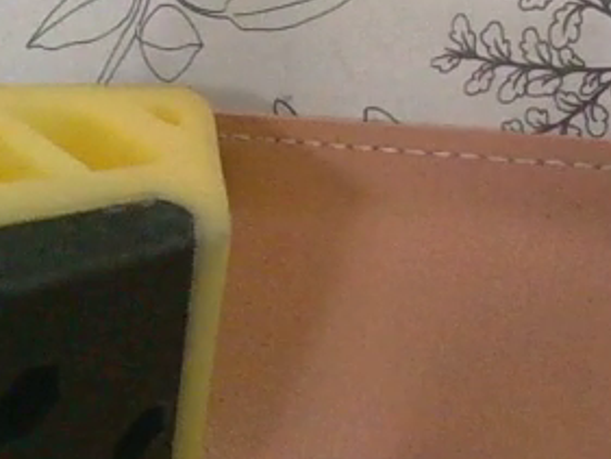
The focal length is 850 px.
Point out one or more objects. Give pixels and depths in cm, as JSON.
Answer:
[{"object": "card holder", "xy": [496, 331], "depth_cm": 9.3}]

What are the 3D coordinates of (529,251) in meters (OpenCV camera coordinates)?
(0.024, 0.002, 0.091)

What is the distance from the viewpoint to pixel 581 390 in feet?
0.297

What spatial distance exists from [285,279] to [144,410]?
0.038 metres

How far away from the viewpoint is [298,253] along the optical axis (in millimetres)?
100

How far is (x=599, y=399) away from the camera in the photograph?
90 mm

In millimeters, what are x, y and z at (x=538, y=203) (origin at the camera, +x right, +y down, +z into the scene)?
(25, -3, 90)

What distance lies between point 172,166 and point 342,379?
0.039 m

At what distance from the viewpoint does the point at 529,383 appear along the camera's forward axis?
0.092 metres

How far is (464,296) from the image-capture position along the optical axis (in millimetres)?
94

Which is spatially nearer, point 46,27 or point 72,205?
point 72,205

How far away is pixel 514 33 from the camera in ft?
0.321

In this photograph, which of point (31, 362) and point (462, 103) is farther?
point (462, 103)

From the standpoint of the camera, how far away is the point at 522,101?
98mm

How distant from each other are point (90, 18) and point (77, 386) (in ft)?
0.242

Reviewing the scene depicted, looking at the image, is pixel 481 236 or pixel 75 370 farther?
pixel 481 236

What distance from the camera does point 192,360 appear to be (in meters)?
0.069
